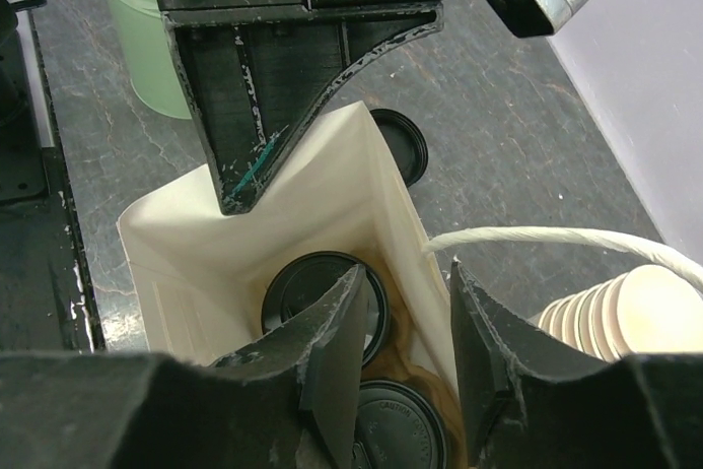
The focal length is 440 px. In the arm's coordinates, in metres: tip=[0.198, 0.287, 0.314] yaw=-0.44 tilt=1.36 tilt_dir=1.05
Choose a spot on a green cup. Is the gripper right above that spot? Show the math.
Green cup: at (138, 22)
Spot straight below the gripper: (295, 380)
Error right in the image ≈ -0.175 m
Error up in the image ≈ 0.262 m
Image right, in the arm's axes = (cos(yaw), sin(yaw)) = (cos(-0.44), sin(-0.44)) = (0.905, -0.426)
Image up, in the arm's axes = (-sin(yaw), cos(yaw)) = (0.426, 0.905)
Move = error right * image right + error up * image up = -0.175 * (0.905, -0.426) + 0.262 * (0.426, 0.905) = (-0.047, 0.312) m
New position = tip + move = (0.198, 0.287) + (-0.047, 0.312) = (0.151, 0.599) m
Length of the move = sqrt((-0.047)^2 + 0.312^2) = 0.316 m
Lined up (within 0.02 m)? 0.316 >= 0.02, so no
